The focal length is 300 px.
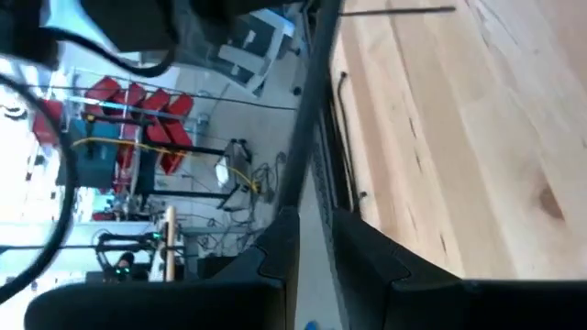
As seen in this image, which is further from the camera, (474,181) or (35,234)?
(35,234)

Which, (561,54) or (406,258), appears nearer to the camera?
(406,258)

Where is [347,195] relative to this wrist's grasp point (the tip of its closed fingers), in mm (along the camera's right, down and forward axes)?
(63, 20, 313)

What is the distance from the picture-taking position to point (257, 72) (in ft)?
5.33

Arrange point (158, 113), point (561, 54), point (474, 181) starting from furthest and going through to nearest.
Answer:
point (158, 113) > point (474, 181) > point (561, 54)

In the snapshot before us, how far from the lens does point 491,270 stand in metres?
0.26

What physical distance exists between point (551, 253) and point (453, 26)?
0.762ft

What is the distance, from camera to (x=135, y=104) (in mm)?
3064

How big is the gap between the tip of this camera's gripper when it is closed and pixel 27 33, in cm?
18.1

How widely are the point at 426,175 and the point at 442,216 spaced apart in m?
0.05

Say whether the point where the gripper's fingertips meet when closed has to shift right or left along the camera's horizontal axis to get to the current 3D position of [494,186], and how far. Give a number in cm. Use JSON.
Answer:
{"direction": "right", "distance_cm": 16.6}

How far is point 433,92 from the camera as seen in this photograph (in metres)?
0.32

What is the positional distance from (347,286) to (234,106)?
3.40 m

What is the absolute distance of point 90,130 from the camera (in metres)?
2.13

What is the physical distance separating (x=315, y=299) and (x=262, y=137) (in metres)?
1.41

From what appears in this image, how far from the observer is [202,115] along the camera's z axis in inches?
147.42

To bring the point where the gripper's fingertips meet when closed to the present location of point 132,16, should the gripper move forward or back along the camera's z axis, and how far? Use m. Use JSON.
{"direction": "forward", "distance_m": 0.030}

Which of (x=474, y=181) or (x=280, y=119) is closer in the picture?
(x=474, y=181)

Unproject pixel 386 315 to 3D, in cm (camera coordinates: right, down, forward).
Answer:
(2.0, 3.2, 6.4)

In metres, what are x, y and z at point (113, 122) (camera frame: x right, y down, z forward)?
(-1.396, -0.351, 2.255)

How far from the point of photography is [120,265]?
2.27 metres

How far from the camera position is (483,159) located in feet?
0.88

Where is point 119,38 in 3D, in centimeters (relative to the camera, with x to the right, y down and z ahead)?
(-8.9, -6.6, 14.8)

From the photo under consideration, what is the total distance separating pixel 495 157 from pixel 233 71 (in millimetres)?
1554

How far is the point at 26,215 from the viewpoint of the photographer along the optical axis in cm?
266.4

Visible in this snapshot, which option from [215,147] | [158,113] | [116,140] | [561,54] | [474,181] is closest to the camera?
[561,54]

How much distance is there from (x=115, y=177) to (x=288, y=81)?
1.47m
